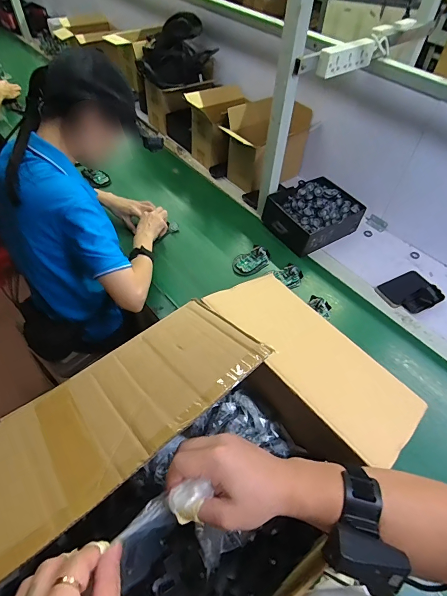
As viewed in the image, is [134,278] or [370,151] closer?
[134,278]

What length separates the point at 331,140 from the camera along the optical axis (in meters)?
1.081

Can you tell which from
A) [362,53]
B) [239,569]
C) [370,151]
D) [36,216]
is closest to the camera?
[239,569]

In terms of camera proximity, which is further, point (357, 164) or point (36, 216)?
point (357, 164)

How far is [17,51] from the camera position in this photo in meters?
1.834

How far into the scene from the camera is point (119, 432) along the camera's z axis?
15.21 inches

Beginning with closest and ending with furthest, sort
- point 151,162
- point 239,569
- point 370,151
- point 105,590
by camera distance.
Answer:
point 105,590
point 239,569
point 370,151
point 151,162

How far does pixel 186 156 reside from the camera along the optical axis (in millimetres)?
1263

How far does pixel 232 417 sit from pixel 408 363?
1.499 ft

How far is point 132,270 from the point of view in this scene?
2.460 feet

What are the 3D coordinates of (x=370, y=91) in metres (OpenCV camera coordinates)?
(0.392, -0.547, 0.926)

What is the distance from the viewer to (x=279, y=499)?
0.331 metres

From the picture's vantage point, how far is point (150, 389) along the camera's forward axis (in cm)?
42.6

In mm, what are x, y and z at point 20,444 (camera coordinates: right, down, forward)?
(-232, 167, 398)

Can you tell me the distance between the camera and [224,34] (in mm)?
1212

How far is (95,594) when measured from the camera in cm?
27.6

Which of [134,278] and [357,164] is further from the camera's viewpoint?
[357,164]

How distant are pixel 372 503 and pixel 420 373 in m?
0.500

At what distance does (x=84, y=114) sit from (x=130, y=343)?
51.2 centimetres

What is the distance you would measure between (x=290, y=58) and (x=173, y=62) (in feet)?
2.252

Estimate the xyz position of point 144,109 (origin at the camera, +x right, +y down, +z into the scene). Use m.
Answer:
(-0.328, -0.780, 1.442)

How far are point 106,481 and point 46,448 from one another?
0.303ft

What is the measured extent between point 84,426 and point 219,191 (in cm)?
91.9
